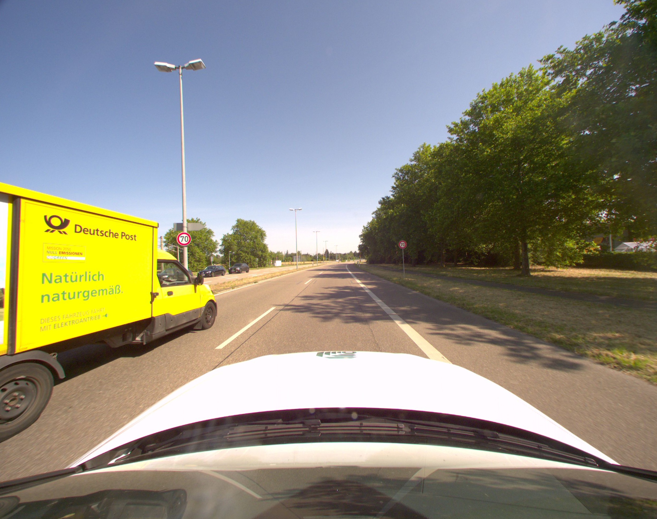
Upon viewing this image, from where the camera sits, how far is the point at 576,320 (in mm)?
5462

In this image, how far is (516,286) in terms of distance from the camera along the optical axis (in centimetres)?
1320

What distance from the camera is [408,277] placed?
1981 cm

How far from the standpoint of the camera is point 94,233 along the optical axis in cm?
295

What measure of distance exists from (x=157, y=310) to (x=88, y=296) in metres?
1.28

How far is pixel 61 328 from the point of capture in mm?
2580

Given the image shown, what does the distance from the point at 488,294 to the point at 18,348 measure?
1193 centimetres

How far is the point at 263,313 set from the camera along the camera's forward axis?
737cm

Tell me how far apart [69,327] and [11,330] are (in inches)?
19.5

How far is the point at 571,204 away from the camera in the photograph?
53.3ft

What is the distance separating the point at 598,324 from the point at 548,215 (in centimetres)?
1597

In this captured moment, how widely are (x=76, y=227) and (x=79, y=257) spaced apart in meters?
0.33

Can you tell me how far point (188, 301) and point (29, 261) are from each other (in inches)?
108

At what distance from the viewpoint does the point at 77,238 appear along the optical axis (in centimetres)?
276

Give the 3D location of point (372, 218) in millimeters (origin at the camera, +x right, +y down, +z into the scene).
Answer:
(10702, -10560, 65892)

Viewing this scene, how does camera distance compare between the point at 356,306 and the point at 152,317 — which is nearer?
the point at 152,317

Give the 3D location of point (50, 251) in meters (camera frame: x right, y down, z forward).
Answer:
(-2.87, -0.07, 2.49)

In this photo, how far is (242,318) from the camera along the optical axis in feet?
21.9

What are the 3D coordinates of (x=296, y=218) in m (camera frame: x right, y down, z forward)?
(-6.20, -6.70, 41.64)

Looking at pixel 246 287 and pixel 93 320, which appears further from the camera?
pixel 246 287

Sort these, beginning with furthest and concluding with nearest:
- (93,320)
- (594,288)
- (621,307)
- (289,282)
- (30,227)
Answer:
(289,282)
(594,288)
(621,307)
(93,320)
(30,227)

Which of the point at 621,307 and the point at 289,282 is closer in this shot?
the point at 621,307

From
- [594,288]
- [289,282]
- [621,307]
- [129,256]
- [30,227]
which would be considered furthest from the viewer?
[289,282]
